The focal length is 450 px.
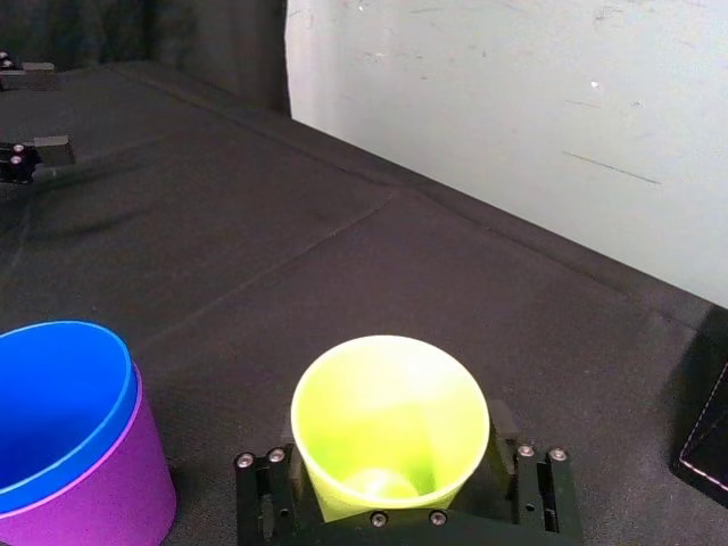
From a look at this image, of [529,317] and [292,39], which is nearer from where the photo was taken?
[529,317]

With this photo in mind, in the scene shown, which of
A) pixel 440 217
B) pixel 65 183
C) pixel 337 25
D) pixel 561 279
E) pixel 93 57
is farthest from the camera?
pixel 337 25

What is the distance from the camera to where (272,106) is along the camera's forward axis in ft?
2.661

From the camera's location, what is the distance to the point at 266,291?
0.308 meters

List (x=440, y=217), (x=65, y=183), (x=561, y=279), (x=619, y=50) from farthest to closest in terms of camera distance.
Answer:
1. (x=619, y=50)
2. (x=65, y=183)
3. (x=440, y=217)
4. (x=561, y=279)

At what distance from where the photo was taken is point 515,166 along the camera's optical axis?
0.654 m

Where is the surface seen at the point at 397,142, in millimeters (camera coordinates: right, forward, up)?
(52, 801, 246)

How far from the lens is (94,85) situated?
0.621 meters

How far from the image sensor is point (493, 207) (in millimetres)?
391

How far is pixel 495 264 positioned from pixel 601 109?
0.339 m

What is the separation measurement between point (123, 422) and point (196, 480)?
8.6 centimetres

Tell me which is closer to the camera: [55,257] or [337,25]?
[55,257]

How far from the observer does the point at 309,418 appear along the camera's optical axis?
0.531 feet

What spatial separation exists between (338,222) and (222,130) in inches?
9.23

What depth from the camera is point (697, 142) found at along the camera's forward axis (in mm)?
484

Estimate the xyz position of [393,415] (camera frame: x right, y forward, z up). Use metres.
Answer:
(0.010, 0.180, -0.055)

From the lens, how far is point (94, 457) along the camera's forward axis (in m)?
0.128

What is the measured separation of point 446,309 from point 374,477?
0.133 meters

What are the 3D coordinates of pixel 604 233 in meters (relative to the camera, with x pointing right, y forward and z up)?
(0.321, 0.606, 0.063)

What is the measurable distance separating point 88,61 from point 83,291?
55.4cm

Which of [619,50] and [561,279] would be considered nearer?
[561,279]

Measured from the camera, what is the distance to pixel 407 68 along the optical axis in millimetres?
711

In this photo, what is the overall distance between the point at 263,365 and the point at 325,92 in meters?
0.741
